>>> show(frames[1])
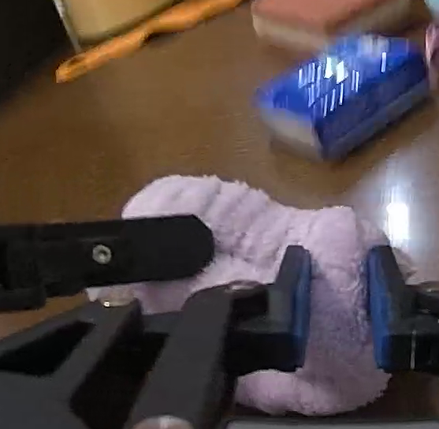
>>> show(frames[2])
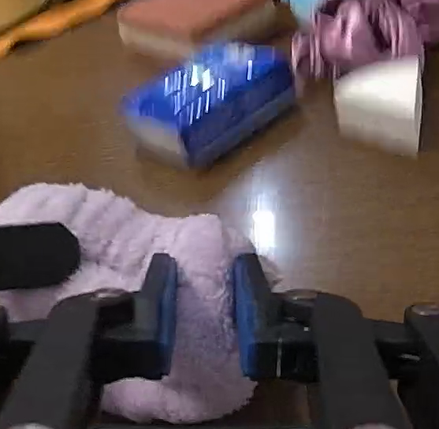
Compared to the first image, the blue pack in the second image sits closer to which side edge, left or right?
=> left
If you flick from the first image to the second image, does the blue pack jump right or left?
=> left
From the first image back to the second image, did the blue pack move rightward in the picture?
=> no
